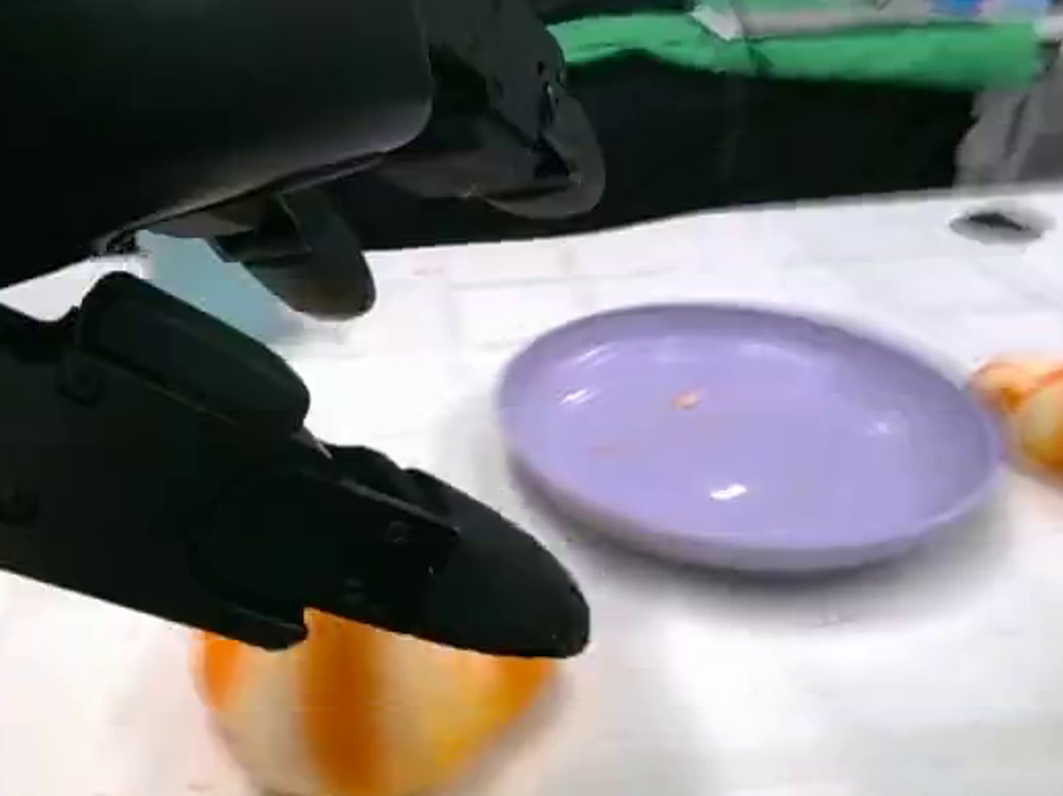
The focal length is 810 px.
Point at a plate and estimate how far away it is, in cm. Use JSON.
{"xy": [754, 448], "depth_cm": 34.6}
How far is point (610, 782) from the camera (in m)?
0.216
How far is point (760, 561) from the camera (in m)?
0.260
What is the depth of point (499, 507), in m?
0.324
